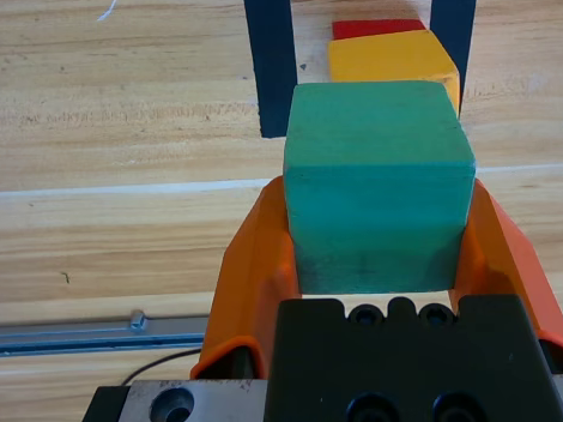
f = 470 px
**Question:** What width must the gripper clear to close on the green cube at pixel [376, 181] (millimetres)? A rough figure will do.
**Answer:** The green cube at pixel [376, 181] has a width of 40 mm.

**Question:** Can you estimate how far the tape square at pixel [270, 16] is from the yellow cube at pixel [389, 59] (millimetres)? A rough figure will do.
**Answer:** The distance of the yellow cube at pixel [389, 59] from the tape square at pixel [270, 16] is about 77 mm.

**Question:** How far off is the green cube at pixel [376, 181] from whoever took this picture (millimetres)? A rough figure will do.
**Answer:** The distance between the lens and the green cube at pixel [376, 181] is 100 mm.

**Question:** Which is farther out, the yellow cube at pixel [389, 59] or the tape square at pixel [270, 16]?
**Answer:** Between the yellow cube at pixel [389, 59] and the tape square at pixel [270, 16], the one lying at greater depth is the tape square.

